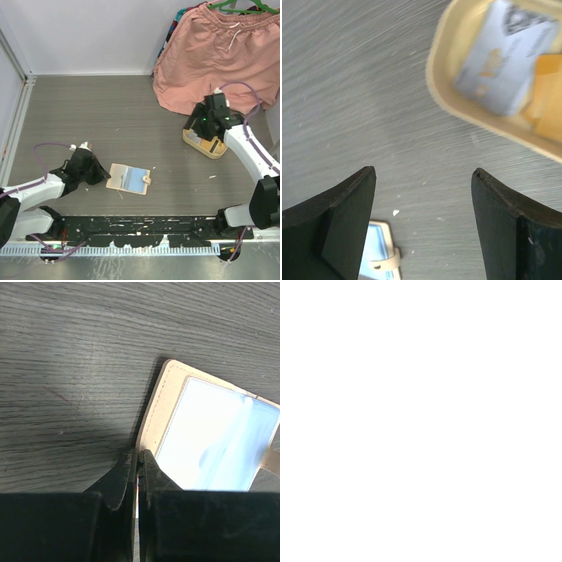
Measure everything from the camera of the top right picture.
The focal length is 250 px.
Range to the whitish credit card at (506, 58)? 22.0 cm or so.
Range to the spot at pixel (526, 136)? 21.8 cm or so.
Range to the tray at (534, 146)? 20.2 cm or so.
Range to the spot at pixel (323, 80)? 32.2 cm or so.
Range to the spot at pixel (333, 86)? 31.8 cm or so.
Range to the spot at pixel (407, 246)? 34.8 cm or so.
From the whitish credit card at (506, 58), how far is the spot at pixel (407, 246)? The distance is about 27.0 cm.
